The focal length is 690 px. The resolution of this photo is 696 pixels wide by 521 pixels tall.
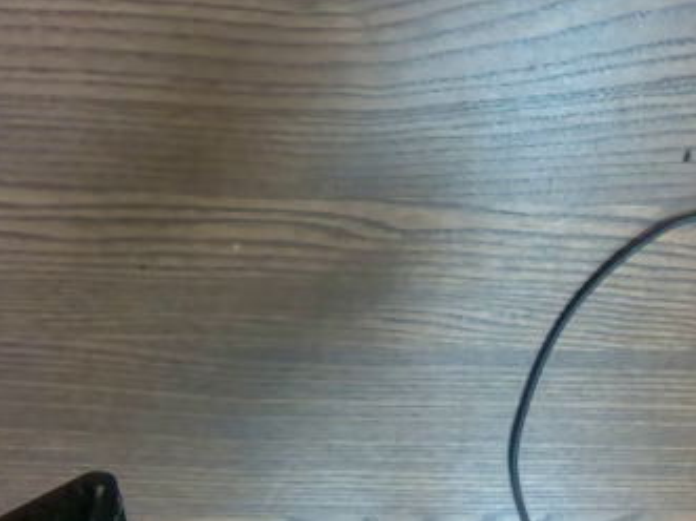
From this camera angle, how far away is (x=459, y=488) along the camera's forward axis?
34.7 centimetres

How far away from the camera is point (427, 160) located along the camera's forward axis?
31.5cm

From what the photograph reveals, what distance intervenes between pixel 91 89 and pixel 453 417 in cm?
22.4

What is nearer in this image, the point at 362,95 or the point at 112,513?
the point at 112,513

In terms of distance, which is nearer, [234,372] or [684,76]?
[684,76]

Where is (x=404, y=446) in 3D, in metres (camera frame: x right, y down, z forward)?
(0.029, 0.094, 0.344)

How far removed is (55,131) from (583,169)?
237 millimetres

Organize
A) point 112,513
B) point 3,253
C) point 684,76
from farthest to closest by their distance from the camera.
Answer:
point 3,253 > point 684,76 > point 112,513

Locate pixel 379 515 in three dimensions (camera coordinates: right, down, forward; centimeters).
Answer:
(1.7, 13.2, 35.2)

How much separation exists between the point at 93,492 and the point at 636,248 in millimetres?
283

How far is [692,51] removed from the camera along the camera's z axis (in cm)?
29.7

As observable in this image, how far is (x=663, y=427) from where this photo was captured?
33.3 centimetres

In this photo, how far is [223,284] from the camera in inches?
13.12

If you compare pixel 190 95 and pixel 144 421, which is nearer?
pixel 190 95

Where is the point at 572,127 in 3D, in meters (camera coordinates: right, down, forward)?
(0.105, -0.062, 0.307)

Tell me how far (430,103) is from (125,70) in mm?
133

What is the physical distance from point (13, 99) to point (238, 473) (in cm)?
19.9

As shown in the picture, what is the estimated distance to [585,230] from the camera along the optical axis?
0.32 m

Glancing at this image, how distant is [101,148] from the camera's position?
0.33 meters

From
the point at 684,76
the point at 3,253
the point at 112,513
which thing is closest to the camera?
the point at 112,513

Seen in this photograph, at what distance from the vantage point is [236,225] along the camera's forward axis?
32.7cm

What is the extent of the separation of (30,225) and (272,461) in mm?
156

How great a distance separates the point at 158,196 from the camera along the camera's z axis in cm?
32.7
